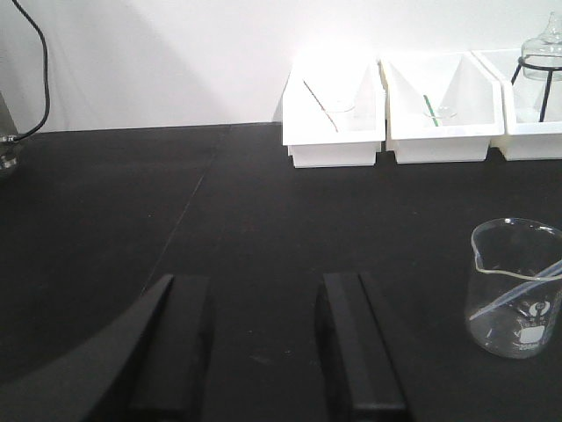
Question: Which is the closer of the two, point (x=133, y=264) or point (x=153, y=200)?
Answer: Point (x=133, y=264), it seems.

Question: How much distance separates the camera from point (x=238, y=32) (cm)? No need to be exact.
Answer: Looks like 80 centimeters.

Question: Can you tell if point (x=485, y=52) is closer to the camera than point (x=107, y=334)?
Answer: nope

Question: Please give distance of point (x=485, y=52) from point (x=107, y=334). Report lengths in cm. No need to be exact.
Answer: roughly 84 centimeters

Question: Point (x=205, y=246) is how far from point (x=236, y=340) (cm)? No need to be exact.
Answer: approx 15 centimeters

